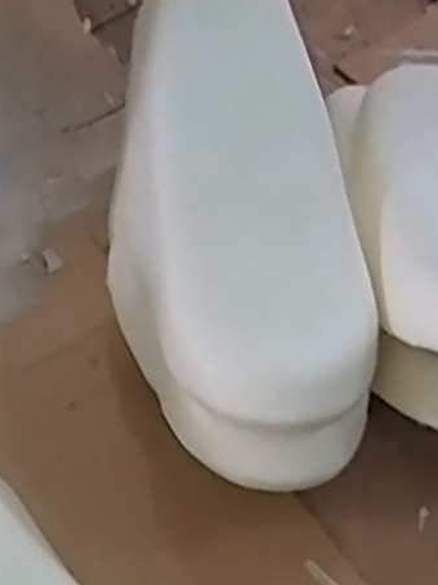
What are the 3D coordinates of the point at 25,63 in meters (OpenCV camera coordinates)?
(-0.216, -0.249, 1.031)

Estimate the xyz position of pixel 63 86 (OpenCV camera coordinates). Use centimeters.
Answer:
(-18.0, -23.2, 107.0)

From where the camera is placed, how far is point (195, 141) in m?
0.764

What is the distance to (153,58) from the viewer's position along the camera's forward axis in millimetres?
799

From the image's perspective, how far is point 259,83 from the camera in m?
0.811

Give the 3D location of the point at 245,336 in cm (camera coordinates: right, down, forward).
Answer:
(2.0, 3.5, 68.6)

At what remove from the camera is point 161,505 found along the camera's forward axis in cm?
76.2

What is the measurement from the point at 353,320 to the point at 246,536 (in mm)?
215

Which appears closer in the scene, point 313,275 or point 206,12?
point 313,275

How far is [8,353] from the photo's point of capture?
87.7 cm

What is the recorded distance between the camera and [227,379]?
66.6 cm

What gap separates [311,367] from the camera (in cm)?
67.6

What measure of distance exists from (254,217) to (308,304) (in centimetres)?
8.7

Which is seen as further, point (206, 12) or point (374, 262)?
point (206, 12)

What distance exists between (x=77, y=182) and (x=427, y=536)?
555 mm

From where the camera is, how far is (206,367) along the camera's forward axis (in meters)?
0.672

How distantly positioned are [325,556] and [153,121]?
39.9 centimetres

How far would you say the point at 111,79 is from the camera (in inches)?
43.62

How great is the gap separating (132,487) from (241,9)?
429mm

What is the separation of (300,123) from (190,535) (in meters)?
0.368
